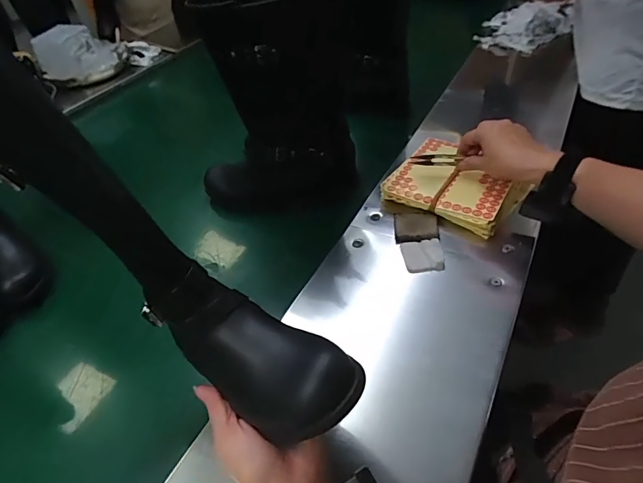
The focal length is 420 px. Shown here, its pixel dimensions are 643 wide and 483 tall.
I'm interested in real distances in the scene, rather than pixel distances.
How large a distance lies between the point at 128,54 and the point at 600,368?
5.518 feet

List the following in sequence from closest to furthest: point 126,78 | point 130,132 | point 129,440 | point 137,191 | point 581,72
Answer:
point 581,72, point 129,440, point 126,78, point 130,132, point 137,191

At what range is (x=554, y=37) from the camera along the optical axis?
1.077m

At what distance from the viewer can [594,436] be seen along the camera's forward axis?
245mm

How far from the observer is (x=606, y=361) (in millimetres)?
1251

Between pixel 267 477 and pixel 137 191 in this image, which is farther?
pixel 137 191

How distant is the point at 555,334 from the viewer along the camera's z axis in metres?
1.279

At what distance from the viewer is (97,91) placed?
115.7 centimetres

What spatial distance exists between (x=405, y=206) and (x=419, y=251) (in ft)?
0.307

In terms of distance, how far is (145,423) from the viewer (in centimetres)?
107.8

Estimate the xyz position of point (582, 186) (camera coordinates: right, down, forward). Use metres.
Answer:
(0.289, -0.061, 0.462)

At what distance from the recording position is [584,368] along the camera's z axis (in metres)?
1.271

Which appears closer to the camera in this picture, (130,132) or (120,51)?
(120,51)

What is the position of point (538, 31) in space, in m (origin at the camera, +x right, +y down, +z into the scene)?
(0.561, -0.542, 1.077)

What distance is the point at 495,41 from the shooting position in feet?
3.556

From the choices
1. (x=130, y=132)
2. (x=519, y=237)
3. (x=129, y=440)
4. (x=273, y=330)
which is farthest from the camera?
(x=130, y=132)

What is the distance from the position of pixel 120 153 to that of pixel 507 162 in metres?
1.335

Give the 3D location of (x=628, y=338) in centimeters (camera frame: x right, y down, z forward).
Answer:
(90.2, 28.4, 122.5)

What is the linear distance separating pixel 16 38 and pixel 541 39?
1.646 meters

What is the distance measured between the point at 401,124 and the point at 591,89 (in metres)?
0.376

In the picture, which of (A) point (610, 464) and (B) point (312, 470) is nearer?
(A) point (610, 464)

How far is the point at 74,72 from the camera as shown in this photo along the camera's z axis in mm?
1087

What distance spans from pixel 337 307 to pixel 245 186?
32.4 centimetres
